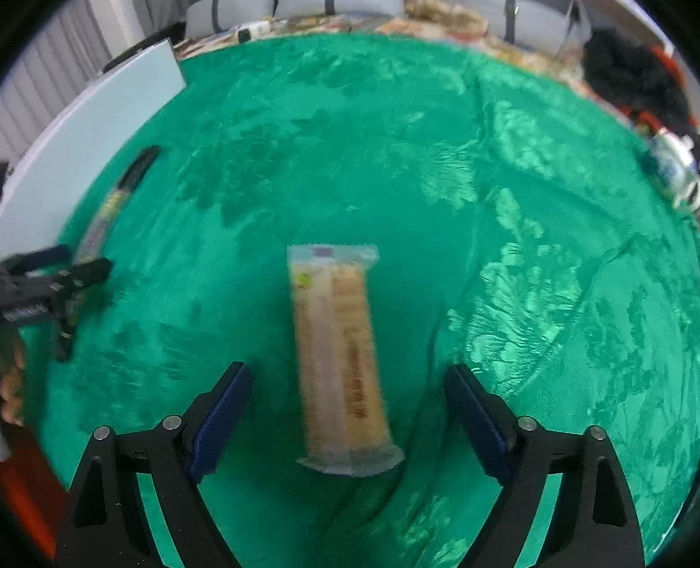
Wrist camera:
**How far into the scene is the surface at (555, 381), counting from the camera? Use inches. Number only.**
4.2

**Looking at this photo, what's the depth of the surface at (457, 515)? Use inches. Number only.**
3.3

**Estimate the true distance between the surface at (419, 152) and the surface at (508, 152). Use inches. Number only.**
3.1

